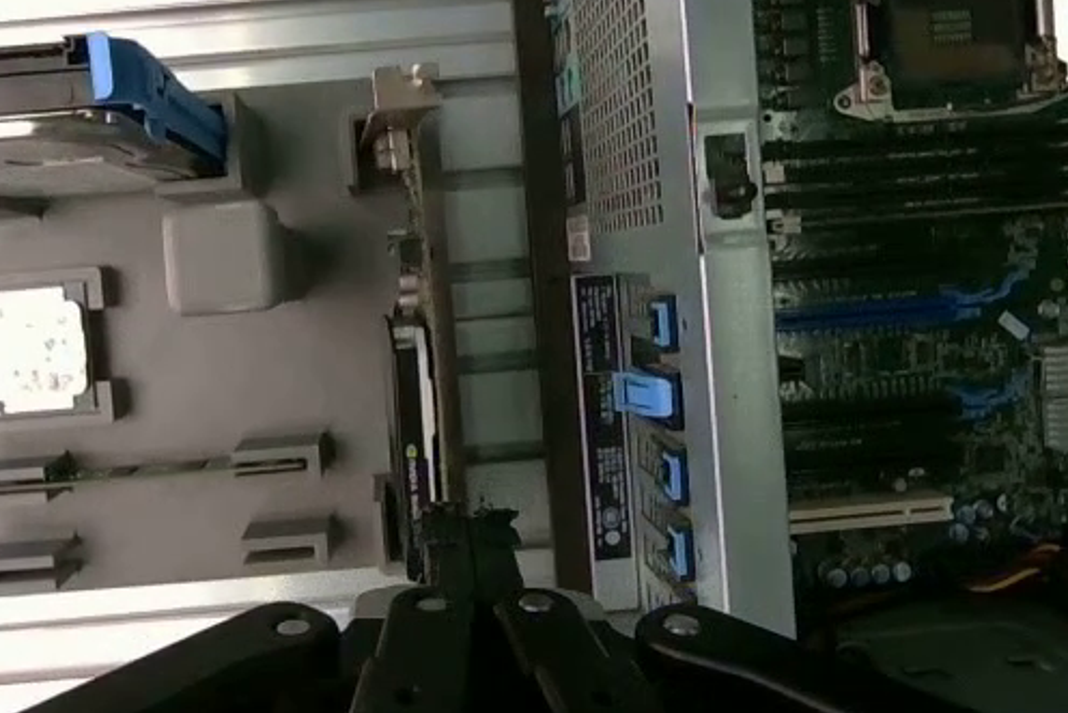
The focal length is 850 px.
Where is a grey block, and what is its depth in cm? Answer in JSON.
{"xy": [272, 541], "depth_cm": 34.1}
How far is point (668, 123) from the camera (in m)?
0.213
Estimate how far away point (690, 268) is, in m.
0.206
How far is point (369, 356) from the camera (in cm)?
36.1
